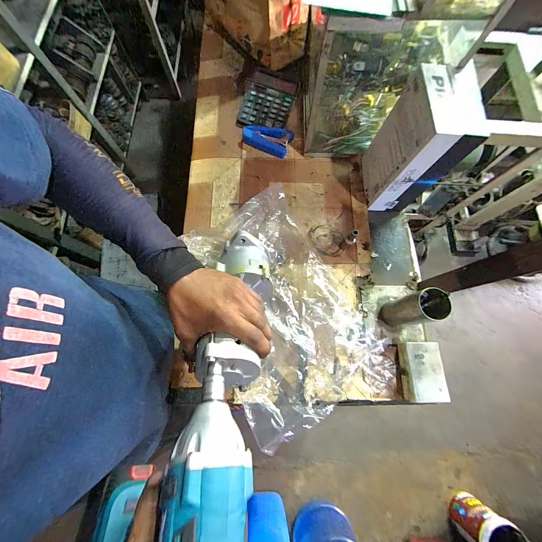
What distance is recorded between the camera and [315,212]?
0.539m

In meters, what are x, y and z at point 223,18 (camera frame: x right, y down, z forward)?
(-0.130, -0.694, 0.651)

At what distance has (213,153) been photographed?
22.68 inches

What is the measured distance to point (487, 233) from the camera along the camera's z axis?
138.7 centimetres

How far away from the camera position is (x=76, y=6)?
1138 mm

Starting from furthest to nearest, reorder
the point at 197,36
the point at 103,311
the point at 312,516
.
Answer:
the point at 197,36 → the point at 312,516 → the point at 103,311

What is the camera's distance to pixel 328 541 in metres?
0.882

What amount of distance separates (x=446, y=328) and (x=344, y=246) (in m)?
1.255

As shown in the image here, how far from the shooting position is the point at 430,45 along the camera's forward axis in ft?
1.373

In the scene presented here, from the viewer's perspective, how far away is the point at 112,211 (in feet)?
0.907

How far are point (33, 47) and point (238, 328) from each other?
1341 millimetres

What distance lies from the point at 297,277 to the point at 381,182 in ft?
0.840

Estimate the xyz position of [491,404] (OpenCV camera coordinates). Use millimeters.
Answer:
(1159, 702, 1249)

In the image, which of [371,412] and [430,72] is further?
[371,412]

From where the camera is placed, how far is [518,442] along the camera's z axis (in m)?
1.252

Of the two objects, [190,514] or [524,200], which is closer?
[190,514]

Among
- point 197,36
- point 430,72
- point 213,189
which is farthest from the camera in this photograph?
point 197,36

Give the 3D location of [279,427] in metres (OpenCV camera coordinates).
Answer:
(0.013, 0.257, 0.390)

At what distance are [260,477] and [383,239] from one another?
1214 millimetres

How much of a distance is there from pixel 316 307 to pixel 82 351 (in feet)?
1.183

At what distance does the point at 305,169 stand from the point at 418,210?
99.1cm

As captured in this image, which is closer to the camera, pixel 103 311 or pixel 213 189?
pixel 103 311

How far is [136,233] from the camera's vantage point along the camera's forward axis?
0.284 m
